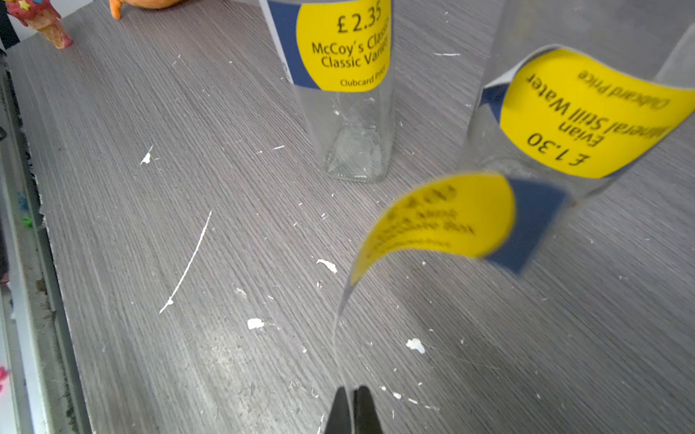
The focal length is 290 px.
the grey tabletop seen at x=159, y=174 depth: 26.2cm
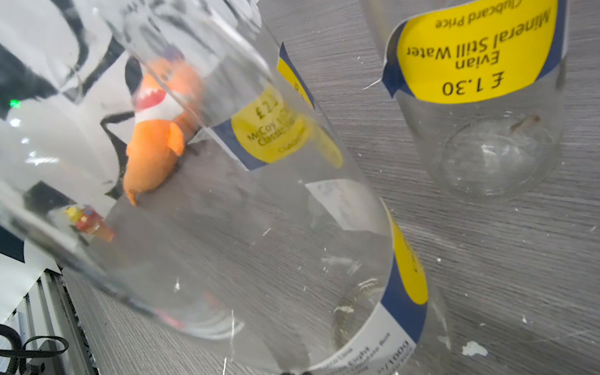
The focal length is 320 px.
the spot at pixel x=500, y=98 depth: 12.3cm
